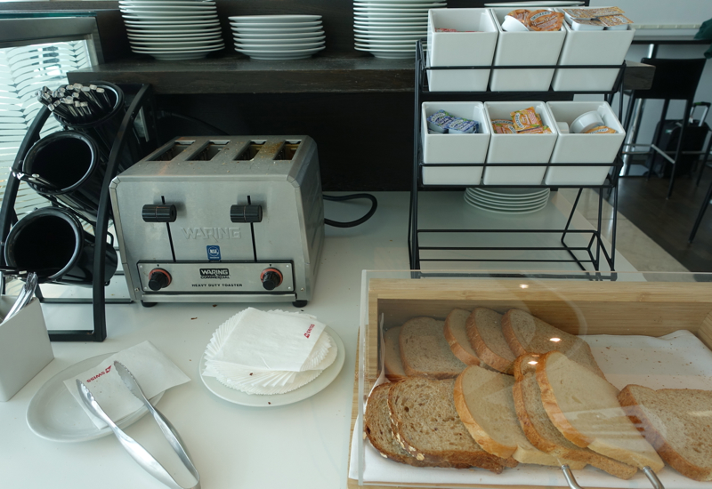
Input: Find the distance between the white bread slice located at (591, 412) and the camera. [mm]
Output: 524 mm
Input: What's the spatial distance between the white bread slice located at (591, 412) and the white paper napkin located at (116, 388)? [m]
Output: 0.550 m
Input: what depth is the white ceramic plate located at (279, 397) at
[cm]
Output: 66.4 cm
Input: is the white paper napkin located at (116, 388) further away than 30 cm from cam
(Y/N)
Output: Y
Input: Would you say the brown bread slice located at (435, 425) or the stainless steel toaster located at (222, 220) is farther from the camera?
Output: the stainless steel toaster
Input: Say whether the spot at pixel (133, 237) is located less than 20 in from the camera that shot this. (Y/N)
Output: N
